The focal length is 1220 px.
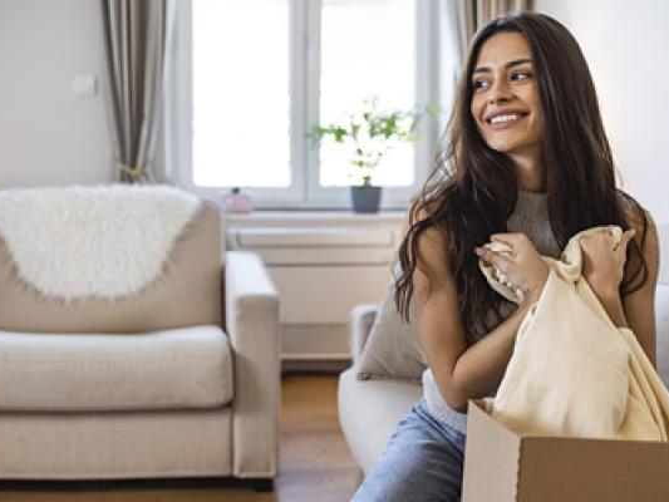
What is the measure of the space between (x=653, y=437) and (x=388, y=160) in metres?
4.26

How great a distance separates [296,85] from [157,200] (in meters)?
1.51

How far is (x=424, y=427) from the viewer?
1945 millimetres

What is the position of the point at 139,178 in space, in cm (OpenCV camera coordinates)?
(-84, -31, 525)

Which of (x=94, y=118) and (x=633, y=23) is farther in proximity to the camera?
(x=94, y=118)

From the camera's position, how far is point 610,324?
144cm

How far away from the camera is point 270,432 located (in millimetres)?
3580

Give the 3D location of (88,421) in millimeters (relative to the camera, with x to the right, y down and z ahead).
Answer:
(-703, 486, 3495)

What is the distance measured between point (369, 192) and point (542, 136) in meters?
3.57

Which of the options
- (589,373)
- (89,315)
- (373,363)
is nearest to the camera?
(589,373)

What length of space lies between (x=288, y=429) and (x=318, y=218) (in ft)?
3.99

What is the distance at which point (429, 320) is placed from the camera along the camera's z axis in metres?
1.81

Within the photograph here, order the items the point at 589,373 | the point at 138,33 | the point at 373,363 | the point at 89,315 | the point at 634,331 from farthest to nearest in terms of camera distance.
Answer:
1. the point at 138,33
2. the point at 89,315
3. the point at 373,363
4. the point at 634,331
5. the point at 589,373

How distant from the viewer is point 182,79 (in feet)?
17.9

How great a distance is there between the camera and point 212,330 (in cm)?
374

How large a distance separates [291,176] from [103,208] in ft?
5.22

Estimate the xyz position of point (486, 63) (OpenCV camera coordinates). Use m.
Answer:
(0.23, -0.28, 1.83)

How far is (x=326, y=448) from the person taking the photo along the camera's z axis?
160 inches

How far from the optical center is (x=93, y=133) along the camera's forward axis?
209 inches

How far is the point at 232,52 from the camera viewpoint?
5485 mm

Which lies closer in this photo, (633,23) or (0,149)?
(633,23)

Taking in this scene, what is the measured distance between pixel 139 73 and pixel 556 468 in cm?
428

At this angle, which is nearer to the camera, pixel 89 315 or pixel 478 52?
pixel 478 52
